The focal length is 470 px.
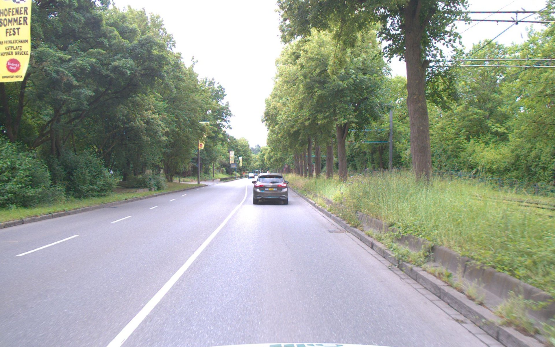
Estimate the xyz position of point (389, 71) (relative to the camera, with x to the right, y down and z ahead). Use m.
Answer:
(6.57, -5.74, 28.49)

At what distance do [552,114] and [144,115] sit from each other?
26.2 meters

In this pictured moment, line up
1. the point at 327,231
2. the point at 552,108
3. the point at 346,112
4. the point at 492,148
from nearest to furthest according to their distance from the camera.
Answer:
the point at 327,231 → the point at 346,112 → the point at 552,108 → the point at 492,148

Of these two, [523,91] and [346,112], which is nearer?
[346,112]

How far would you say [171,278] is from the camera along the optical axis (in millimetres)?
6803

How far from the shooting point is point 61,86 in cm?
1992

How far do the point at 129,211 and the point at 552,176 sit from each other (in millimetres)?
26356

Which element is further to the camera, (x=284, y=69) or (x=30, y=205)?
(x=284, y=69)

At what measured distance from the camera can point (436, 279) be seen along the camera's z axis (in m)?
6.27

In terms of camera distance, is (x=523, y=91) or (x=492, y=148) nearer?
(x=523, y=91)

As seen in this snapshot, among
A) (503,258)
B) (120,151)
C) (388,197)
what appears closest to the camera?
(503,258)

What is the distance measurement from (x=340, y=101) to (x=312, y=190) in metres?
5.86

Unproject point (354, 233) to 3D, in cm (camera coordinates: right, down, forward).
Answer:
(188, 156, 1209)

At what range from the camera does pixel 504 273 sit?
212 inches

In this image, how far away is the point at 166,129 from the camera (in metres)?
38.1

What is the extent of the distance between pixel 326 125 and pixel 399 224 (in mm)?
21934

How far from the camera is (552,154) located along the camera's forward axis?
103 feet

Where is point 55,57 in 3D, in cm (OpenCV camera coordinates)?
(-911, -434, 1875)

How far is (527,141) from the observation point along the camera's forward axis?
34.7 metres

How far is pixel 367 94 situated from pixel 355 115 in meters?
2.20

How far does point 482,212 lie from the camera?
25.5ft

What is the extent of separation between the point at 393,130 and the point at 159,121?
46.3 metres

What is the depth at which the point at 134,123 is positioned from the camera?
3377 cm
